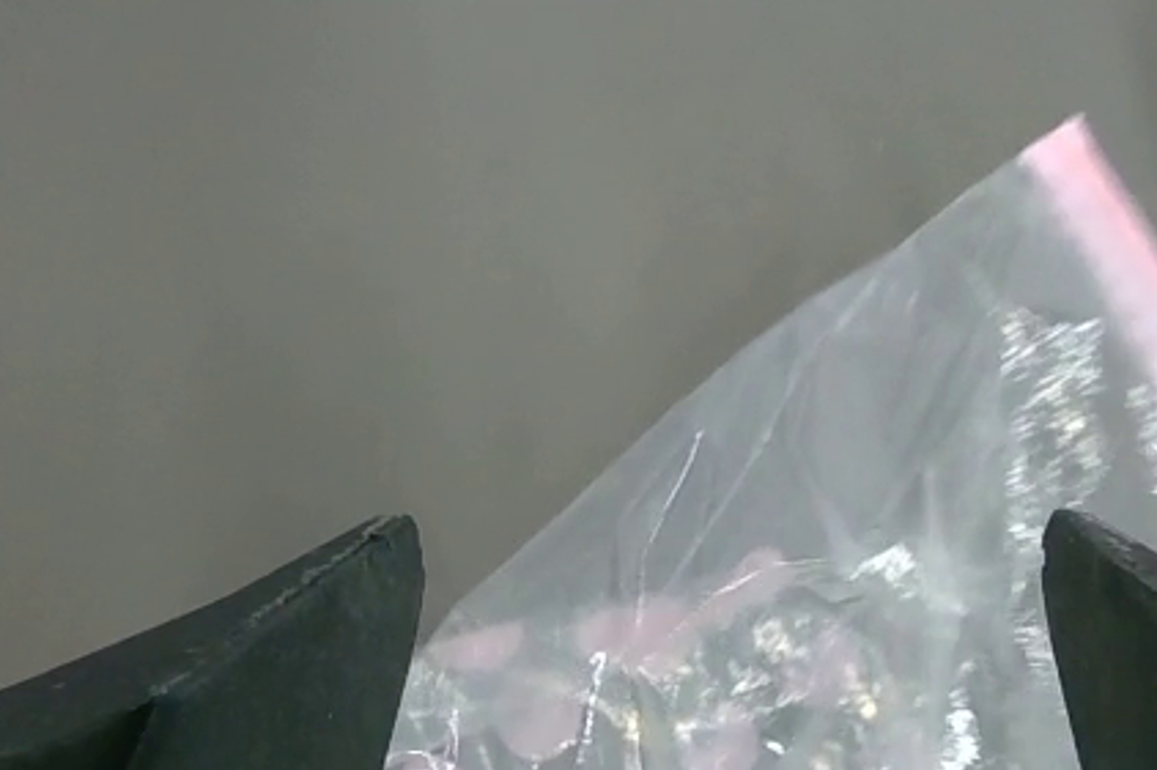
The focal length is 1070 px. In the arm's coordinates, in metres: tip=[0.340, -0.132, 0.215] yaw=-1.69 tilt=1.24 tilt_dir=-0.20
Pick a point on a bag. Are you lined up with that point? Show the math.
Bag: at (873, 702)
Going straight down, the gripper lands at: (581, 681)
Gap right in the picture ≈ 0.094 m
Gap up in the picture ≈ -0.004 m
Picture right, in the arm's axes = (cos(yaw), sin(yaw)) = (cos(-1.69), sin(-1.69)) = (-0.119, -0.993)
Picture up, in the arm's axes = (-sin(yaw), cos(yaw)) = (0.993, -0.119)
Move = gap right * picture right + gap up * picture up = 0.094 * (-0.119, -0.993) + (-0.004) * (0.993, -0.119) = (-0.015, -0.093) m
New position = tip + move = (0.340, -0.132) + (-0.015, -0.093) = (0.325, -0.225) m
Length of the move = sqrt((-0.015)^2 + (-0.093)^2) = 0.094 m
Lined up (within 0.02 m)? 0.094 >= 0.02, so no
